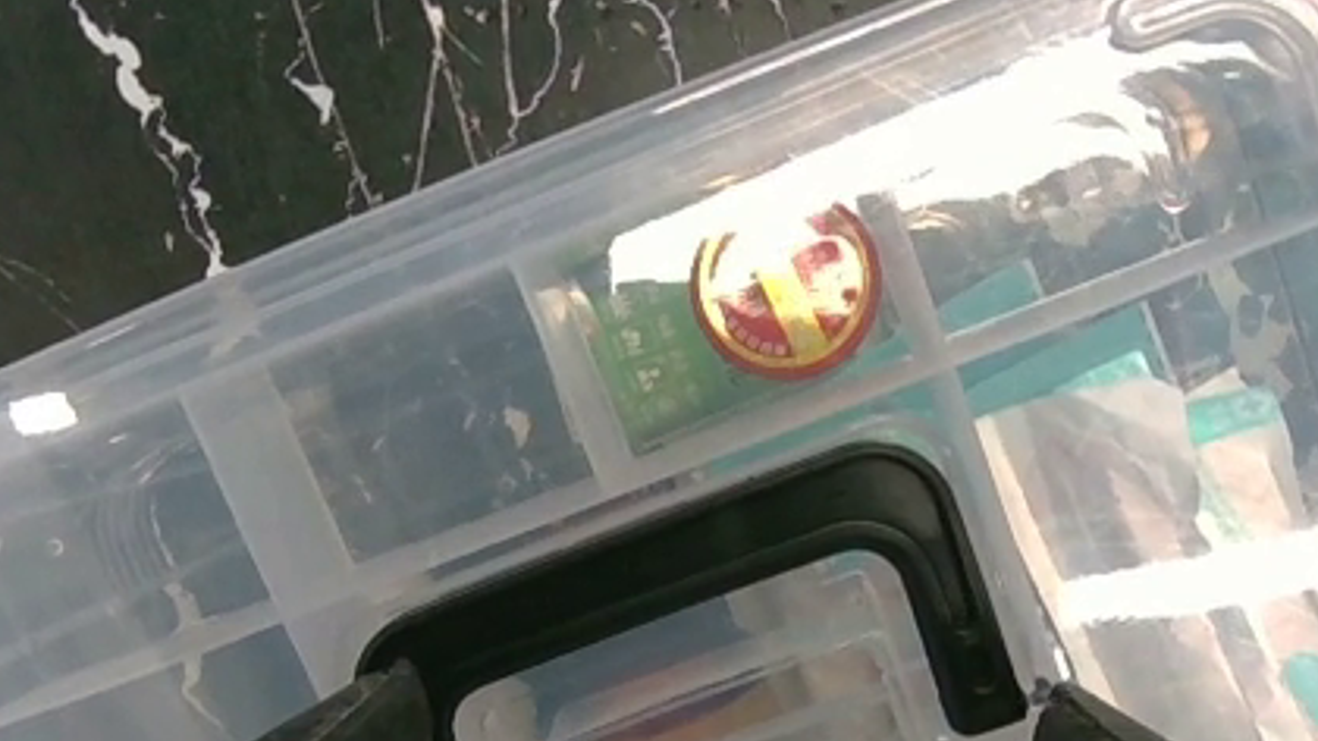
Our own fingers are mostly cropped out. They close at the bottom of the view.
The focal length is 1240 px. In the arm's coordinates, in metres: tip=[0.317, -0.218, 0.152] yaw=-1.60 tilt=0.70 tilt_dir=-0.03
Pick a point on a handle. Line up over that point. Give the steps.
Handle: pixel (786, 535)
Going straight down, the gripper lands at: (737, 533)
Gap right in the picture ≈ 0.007 m
Gap up in the picture ≈ 0.020 m
Picture right, in the arm's axes = (cos(yaw), sin(yaw)) = (cos(-1.60), sin(-1.60)) = (-0.029, -1.000)
Picture up, in the arm's axes = (-sin(yaw), cos(yaw)) = (1.000, -0.029)
Move = gap right × picture right + gap up × picture up = 0.007 × (-0.029, -1.000) + 0.020 × (1.000, -0.029) = (0.020, -0.008) m
New position = tip + move = (0.317, -0.218) + (0.020, -0.008) = (0.337, -0.226) m
Distance to move = √(0.020² + (-0.008)²) = 0.022 m
Lined up before moving (within 0.02 m)? 0.022 ≥ 0.02, so no
